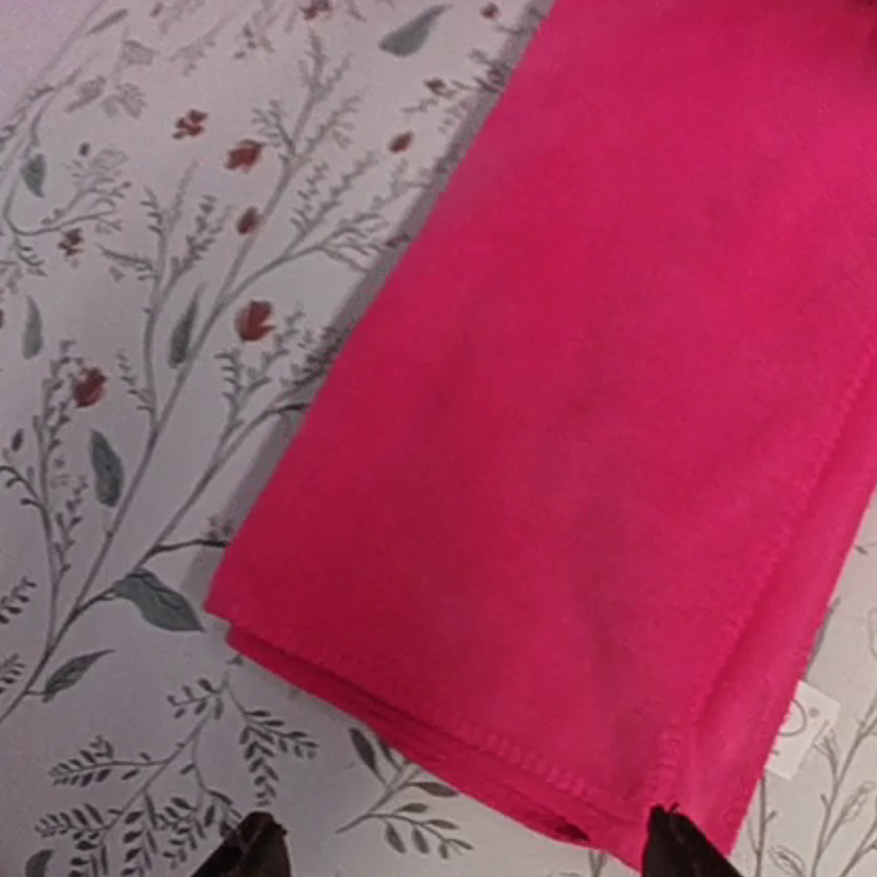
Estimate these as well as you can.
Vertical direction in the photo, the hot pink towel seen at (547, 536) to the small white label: down.
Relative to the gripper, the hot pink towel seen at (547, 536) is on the right.
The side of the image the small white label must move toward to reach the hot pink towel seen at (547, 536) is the left.
